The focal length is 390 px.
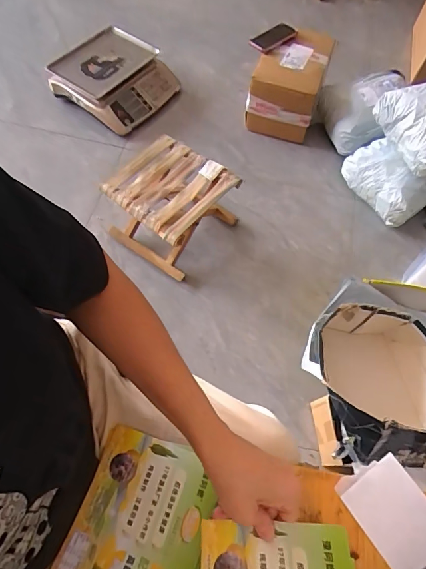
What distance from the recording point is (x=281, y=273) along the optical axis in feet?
3.673

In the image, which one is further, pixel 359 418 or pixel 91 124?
pixel 91 124

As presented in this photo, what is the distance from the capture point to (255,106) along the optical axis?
129.1 centimetres

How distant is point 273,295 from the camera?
107.6 centimetres

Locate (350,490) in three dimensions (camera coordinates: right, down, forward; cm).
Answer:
(14.4, 21.6, 40.5)

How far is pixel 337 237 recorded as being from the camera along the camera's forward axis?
1.169 m

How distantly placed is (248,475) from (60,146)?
1271 mm

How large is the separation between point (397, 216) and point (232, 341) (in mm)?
606

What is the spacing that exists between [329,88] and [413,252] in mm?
603

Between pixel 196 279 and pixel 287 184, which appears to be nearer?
pixel 196 279

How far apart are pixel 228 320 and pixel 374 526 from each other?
670 mm

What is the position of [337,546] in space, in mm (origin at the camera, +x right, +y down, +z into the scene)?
(113, 236, 348)

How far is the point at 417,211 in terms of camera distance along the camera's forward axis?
3.744 ft

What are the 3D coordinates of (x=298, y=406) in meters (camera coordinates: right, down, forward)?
(0.212, 0.302, 0.955)

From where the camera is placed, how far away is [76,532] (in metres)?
0.414

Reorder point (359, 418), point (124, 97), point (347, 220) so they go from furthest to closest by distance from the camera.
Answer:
point (124, 97) → point (347, 220) → point (359, 418)

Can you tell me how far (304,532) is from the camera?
361 millimetres

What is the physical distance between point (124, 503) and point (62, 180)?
1076 mm

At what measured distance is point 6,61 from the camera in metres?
1.496

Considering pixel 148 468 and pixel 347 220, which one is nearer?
pixel 148 468

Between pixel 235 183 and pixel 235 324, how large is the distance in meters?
0.371

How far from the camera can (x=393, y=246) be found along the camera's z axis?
116.4cm

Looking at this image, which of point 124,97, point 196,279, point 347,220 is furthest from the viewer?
point 124,97
